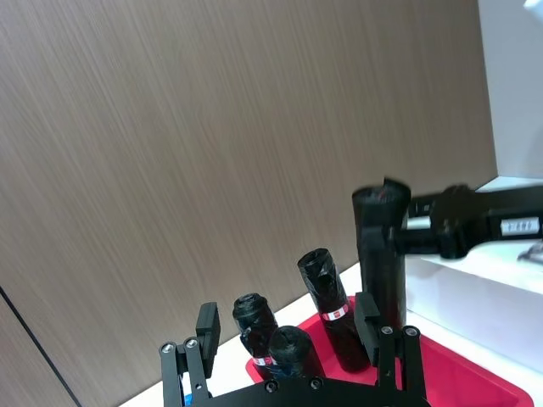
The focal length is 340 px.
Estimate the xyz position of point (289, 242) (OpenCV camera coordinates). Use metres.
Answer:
(0.030, 0.078, 0.615)

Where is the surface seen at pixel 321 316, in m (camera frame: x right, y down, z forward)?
(0.061, 0.150, 0.428)

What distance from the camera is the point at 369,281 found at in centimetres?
30.6

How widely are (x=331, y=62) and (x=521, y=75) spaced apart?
0.451 m

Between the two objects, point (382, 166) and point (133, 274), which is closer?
point (133, 274)

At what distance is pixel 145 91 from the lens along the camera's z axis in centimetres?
48.1

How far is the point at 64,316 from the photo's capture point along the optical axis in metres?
0.470

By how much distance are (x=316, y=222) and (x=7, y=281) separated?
481 millimetres

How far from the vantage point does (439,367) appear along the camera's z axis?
0.352 metres

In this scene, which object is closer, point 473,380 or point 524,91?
point 473,380

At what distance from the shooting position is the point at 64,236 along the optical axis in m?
0.459

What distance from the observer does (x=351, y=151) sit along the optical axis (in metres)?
0.647

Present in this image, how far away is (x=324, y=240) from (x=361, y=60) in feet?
1.144

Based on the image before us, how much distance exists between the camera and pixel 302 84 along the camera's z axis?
0.584 meters

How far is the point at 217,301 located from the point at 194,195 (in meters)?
0.186

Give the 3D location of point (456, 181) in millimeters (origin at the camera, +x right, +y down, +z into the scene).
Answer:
(433, -42, 784)

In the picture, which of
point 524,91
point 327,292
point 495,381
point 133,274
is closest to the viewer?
point 495,381

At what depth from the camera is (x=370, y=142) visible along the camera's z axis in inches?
26.12

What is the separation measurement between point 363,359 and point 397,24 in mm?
610

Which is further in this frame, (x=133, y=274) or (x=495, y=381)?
(x=133, y=274)

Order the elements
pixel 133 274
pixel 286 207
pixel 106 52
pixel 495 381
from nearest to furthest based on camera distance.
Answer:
1. pixel 495 381
2. pixel 106 52
3. pixel 133 274
4. pixel 286 207

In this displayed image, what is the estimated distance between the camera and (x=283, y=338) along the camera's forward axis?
29.3 centimetres

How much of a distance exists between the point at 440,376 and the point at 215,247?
357 mm
